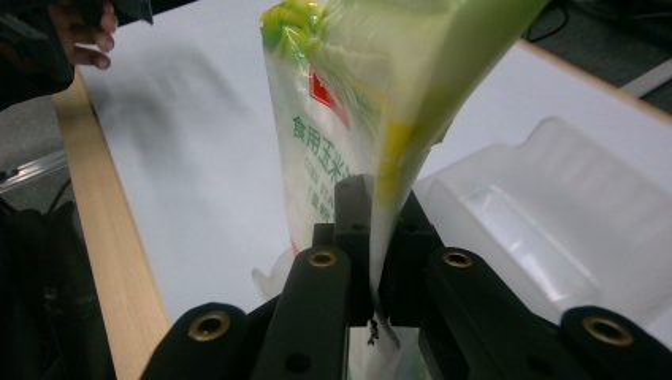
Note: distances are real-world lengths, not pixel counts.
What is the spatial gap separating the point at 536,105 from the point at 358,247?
384mm

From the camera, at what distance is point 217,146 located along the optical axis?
0.380 metres

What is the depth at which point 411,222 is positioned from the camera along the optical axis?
8.3 centimetres

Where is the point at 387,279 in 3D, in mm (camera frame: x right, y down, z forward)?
(13, 22, 83)

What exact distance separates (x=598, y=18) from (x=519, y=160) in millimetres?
1756

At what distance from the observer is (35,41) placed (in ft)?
0.801

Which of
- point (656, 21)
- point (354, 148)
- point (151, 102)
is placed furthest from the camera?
point (656, 21)

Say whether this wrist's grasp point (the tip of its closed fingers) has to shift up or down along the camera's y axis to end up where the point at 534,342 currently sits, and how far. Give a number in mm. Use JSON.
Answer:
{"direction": "down", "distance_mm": 17}

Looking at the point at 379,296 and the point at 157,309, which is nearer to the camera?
the point at 379,296

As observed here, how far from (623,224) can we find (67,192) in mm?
1471

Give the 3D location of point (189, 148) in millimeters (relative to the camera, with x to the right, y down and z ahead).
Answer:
(-162, -46, 382)

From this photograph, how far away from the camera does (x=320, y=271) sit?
0.228 ft

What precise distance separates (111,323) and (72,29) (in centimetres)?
28.7

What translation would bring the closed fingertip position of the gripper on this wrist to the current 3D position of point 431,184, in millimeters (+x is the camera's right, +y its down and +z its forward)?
(68, -11, 162)

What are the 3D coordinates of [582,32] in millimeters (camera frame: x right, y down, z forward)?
(1056, -673, 1461)

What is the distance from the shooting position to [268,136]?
38.3 cm

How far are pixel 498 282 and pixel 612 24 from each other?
1971mm

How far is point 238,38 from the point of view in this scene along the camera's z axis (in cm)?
50.6

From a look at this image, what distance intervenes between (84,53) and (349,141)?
1.280ft

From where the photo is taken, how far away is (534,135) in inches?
10.28

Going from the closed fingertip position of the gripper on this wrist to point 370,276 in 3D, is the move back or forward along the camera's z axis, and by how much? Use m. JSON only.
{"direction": "back", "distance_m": 0.030}

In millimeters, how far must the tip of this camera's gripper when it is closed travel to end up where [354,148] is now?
22

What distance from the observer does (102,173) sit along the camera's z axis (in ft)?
1.277

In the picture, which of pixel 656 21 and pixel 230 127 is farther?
pixel 656 21

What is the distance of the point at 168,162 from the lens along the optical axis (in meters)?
0.372

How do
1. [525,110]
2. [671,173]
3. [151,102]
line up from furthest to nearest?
[151,102]
[525,110]
[671,173]

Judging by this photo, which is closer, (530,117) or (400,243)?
(400,243)
